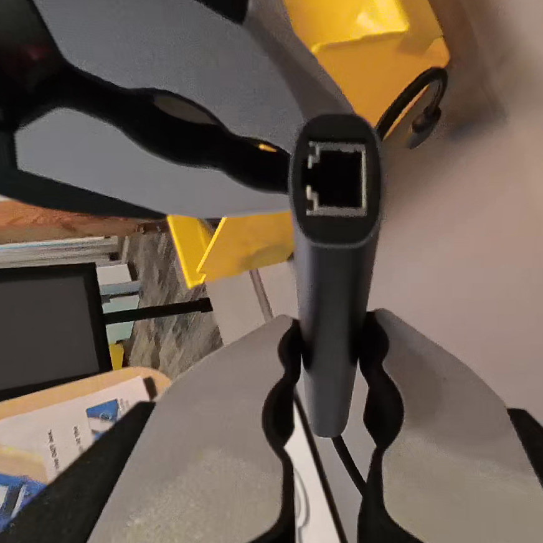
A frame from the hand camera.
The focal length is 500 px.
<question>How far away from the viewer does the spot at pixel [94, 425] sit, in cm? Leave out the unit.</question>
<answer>48.8</answer>
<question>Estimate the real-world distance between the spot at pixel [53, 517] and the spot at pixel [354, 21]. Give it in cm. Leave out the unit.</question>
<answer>39.1</answer>
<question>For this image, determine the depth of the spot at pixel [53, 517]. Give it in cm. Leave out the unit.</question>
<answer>7.1</answer>
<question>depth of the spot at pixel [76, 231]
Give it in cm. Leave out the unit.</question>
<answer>316.1</answer>
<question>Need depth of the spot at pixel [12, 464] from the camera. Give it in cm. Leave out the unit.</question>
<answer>47.5</answer>
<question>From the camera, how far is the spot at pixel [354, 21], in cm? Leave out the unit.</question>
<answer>38.9</answer>
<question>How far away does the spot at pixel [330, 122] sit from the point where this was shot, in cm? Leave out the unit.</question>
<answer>9.1</answer>
